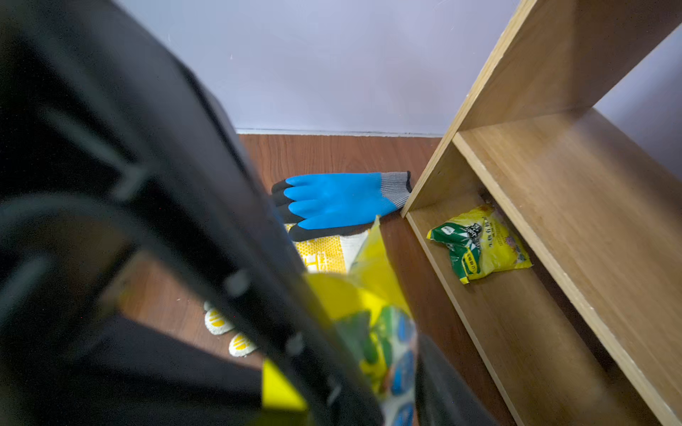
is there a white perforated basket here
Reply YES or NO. NO
